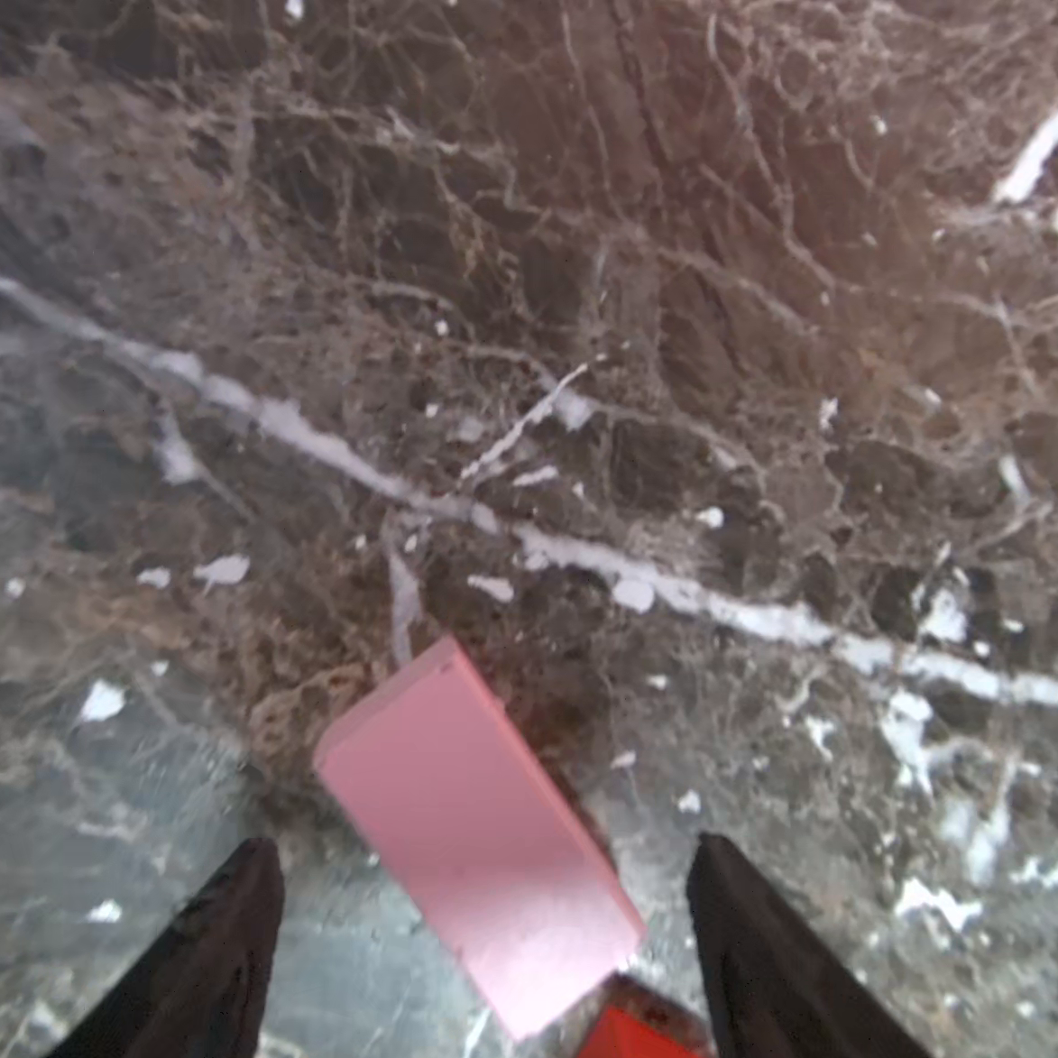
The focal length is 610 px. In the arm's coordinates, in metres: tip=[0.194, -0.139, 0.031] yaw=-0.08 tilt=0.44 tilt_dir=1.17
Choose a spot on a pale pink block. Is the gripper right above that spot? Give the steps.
Pale pink block: pixel (454, 796)
Spot straight below the gripper: (477, 849)
Error right in the image ≈ -0.004 m
Error up in the image ≈ 0.009 m
Image right, in the arm's axes = (cos(yaw), sin(yaw)) = (cos(-0.08), sin(-0.08)) = (0.997, -0.080)
Image up, in the arm's axes = (-sin(yaw), cos(yaw)) = (0.080, 0.997)
Move = error right · image right + error up · image up = -0.004 · (0.997, -0.080) + 0.009 · (0.080, 0.997) = (-0.003, 0.009) m
Target = tip + move = (0.194, -0.139) + (-0.003, 0.009) = (0.191, -0.130) m
Length of the move = √((-0.003)² + 0.009²) = 0.009 m
Lined up (within 0.02 m)? 0.009 < 0.02, so yes
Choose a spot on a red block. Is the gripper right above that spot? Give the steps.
Red block: pixel (643, 1049)
Spot straight below the gripper: (477, 849)
Error right in the image ≈ 0.033 m
Error up in the image ≈ -0.045 m
Image right, in the arm's axes = (cos(yaw), sin(yaw)) = (cos(-0.08), sin(-0.08)) = (0.997, -0.080)
Image up, in the arm's axes = (-sin(yaw), cos(yaw)) = (0.080, 0.997)
Move = error right · image right + error up · image up = 0.033 · (0.997, -0.080) + (-0.045) · (0.080, 0.997) = (0.029, -0.048) m
Target = tip + move = (0.194, -0.139) + (0.029, -0.048) = (0.223, -0.187) m
Length of the move = √(0.029² + (-0.048)²) = 0.056 m
Lined up (within 0.02 m)? 0.056 ≥ 0.02, so no
